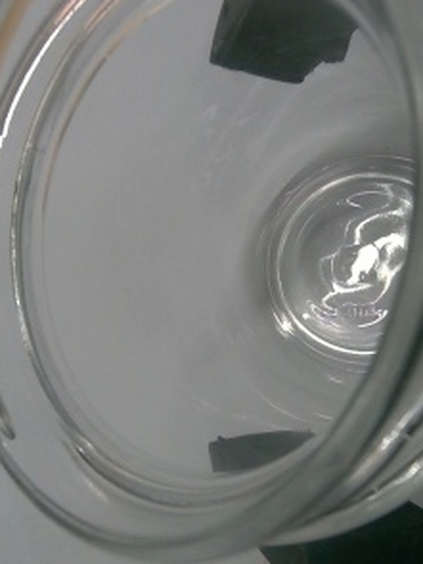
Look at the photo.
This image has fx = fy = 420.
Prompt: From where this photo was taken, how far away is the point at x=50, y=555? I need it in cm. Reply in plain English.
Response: The camera is separated from the point at x=50, y=555 by 22.7 cm.

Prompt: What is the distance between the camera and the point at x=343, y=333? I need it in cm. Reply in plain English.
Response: Measured from the camera, the point at x=343, y=333 is 15.9 cm away.

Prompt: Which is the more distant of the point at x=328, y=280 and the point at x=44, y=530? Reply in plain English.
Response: Of the point at x=328, y=280 and the point at x=44, y=530, the camera is farther from the point at x=44, y=530.

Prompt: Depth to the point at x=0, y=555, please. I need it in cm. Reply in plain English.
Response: Seen from the camera, the point at x=0, y=555 lies at a depth of 25.8 cm.

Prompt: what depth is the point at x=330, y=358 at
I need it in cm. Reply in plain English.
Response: The point at x=330, y=358 appears at a camera distance of 16.3 cm.

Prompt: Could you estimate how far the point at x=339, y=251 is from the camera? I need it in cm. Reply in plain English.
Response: From where the picture was taken, the point at x=339, y=251 is about 16.0 cm away.

